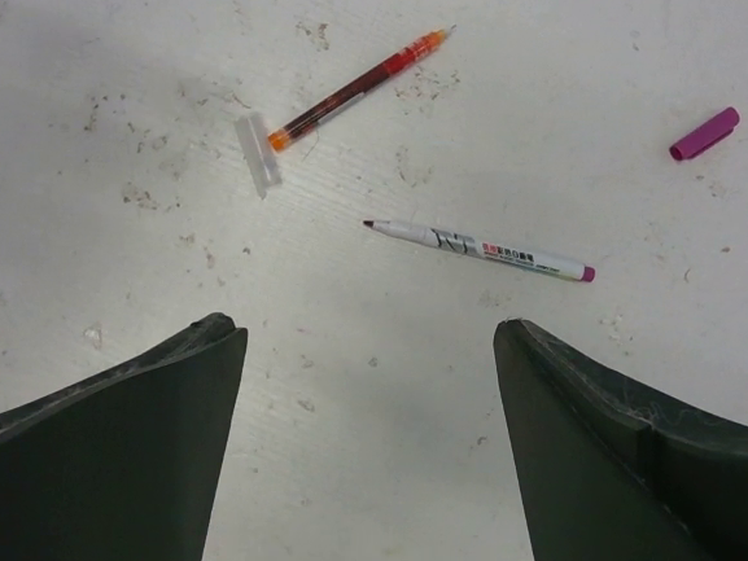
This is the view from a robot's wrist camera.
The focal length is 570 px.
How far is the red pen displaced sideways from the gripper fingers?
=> 0.8 centimeters to the left
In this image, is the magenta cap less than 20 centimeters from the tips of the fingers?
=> No
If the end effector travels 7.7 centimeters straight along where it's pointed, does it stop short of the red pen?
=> Yes
